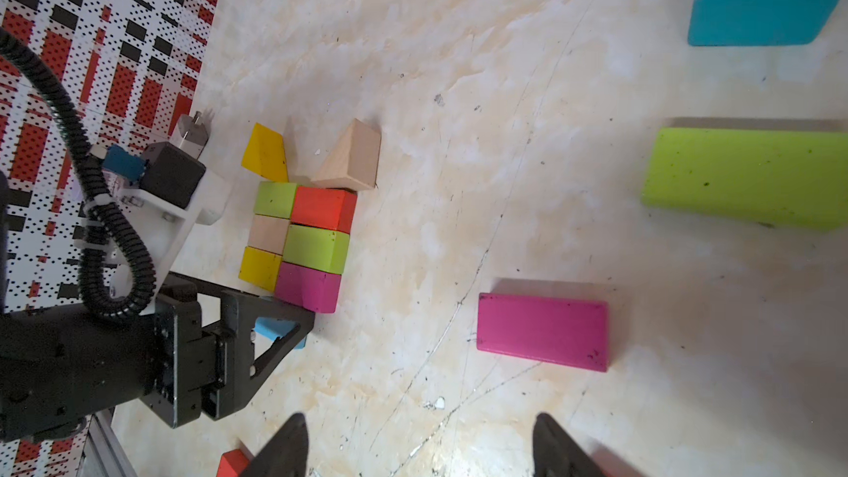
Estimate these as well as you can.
**What's the distance between the wood wedge at (x=351, y=157) and the teal wedge at (x=761, y=1) in inches? Leave out the unit.**
8.2

**I'd like to know which is nearer the camera: the wood wedge at (x=351, y=157) or the yellow wedge at (x=265, y=153).**
wood wedge

**i need the depth for the teal wedge at (x=761, y=1)
(Unit: inches) Leave out the unit.**
4.8

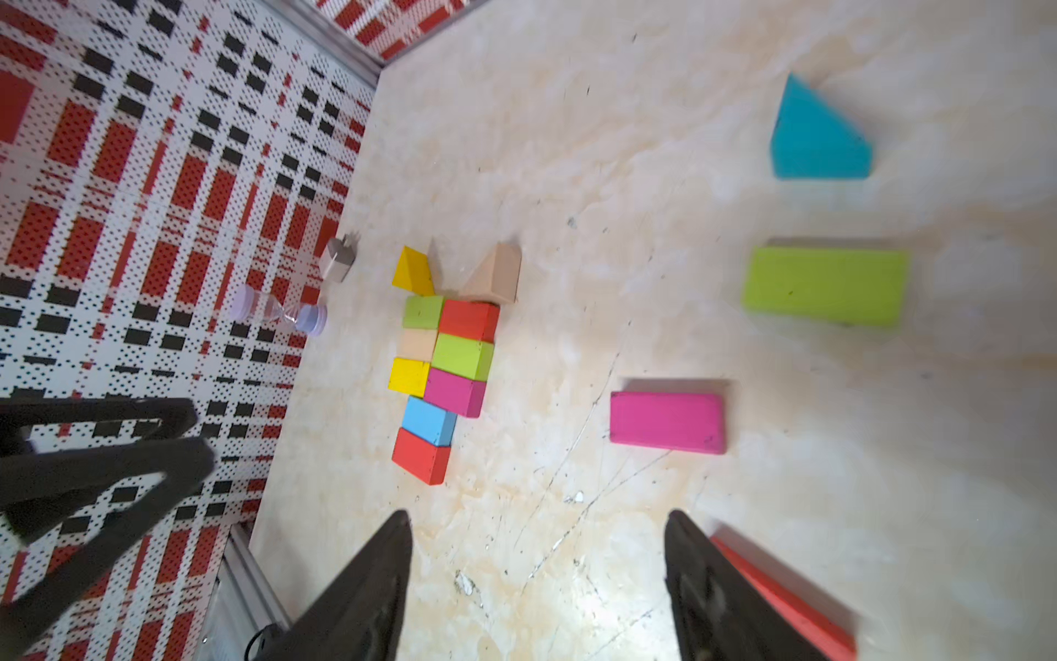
**What's the distance between the loose magenta brick at (x=666, y=422) and the teal wedge at (x=814, y=137) in inches? Leave out the unit.**
5.8

**I'd like to know which is nearer the camera: the lime brick at (x=827, y=285) or the loose magenta brick at (x=666, y=422).**
lime brick

**i need the depth for the teal wedge at (x=814, y=137)
(Unit: inches) Leave out the unit.**
6.9

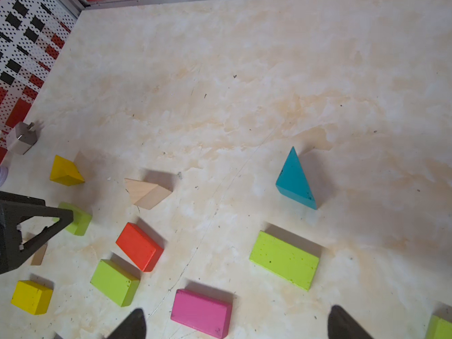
**What's the distance between the magenta block at (x=201, y=313) and the teal wedge at (x=295, y=181) in inches? Leave out the unit.**
6.0

**i need the depth for the magenta block at (x=201, y=313)
(Unit: inches) Leave out the unit.**
8.9

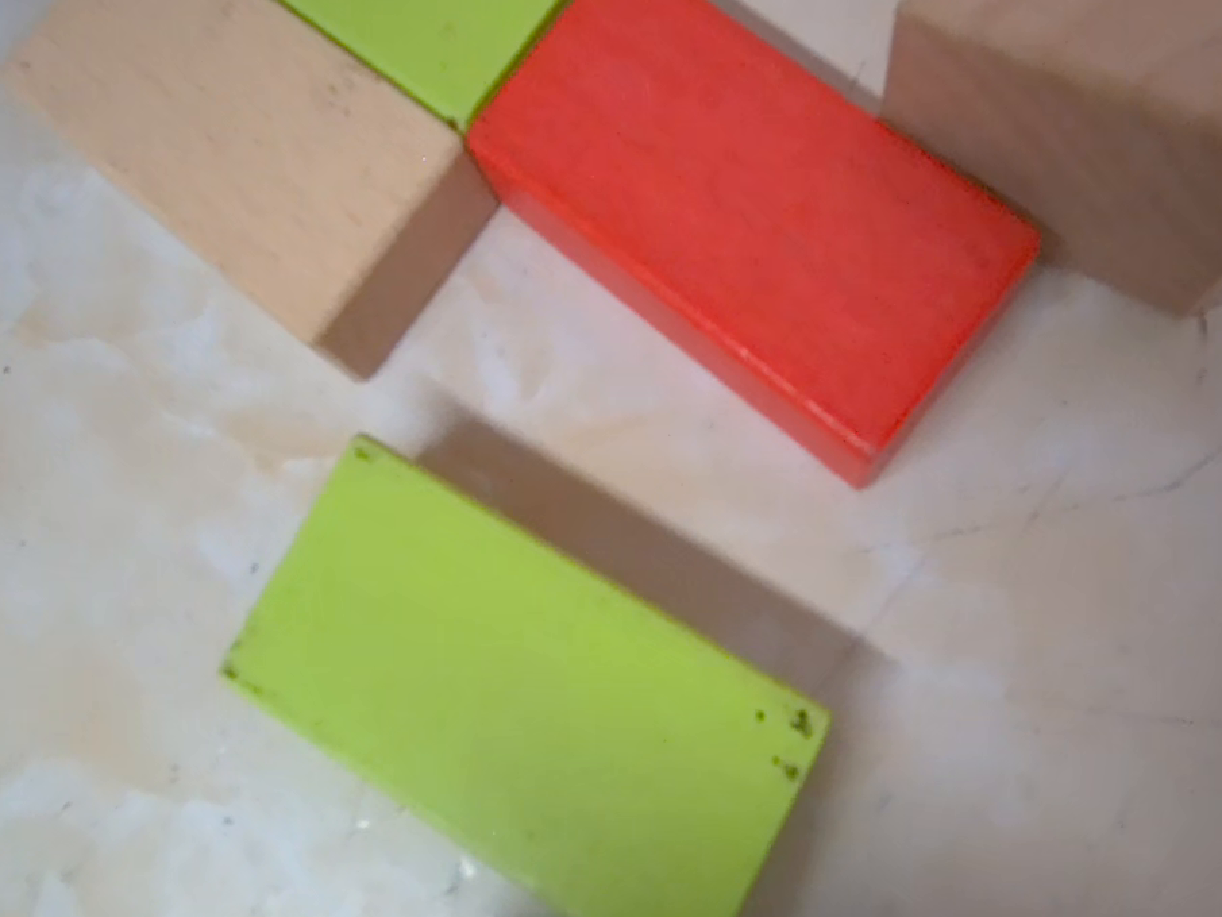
**What's the distance between the wood brick at (x=239, y=123) and the wood wedge at (x=1153, y=69) in inches? Leave out the unit.**
3.9

**i need the depth for the wood brick at (x=239, y=123)
(Unit: inches) Leave out the unit.**
4.3

